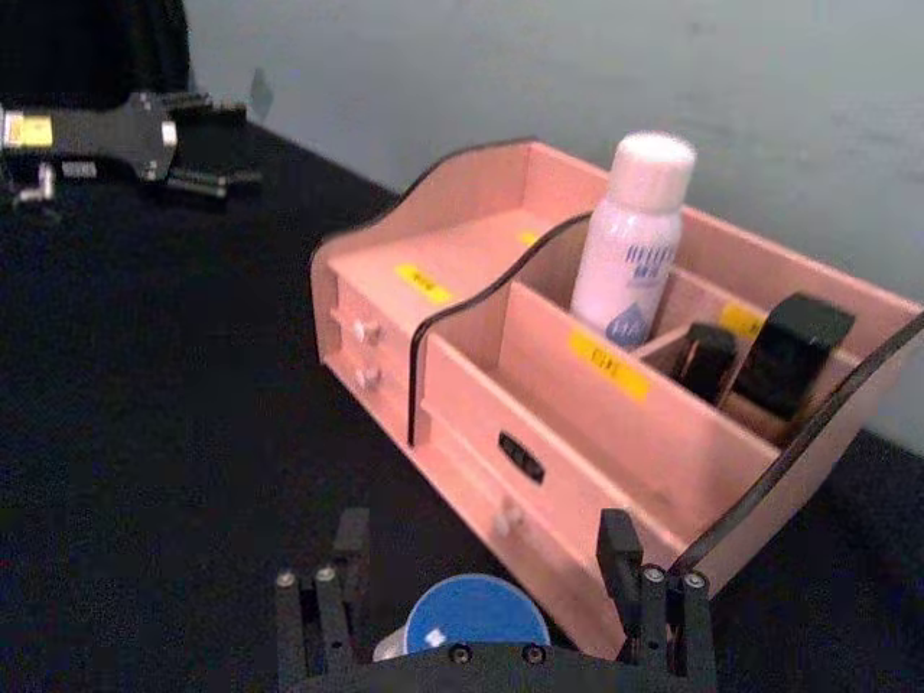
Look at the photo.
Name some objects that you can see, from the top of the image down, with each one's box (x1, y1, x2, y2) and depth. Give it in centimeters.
1. white spray bottle: [572, 133, 696, 349]; 26.2 cm
2. pink storage organizer: [310, 141, 924, 657]; 30.1 cm

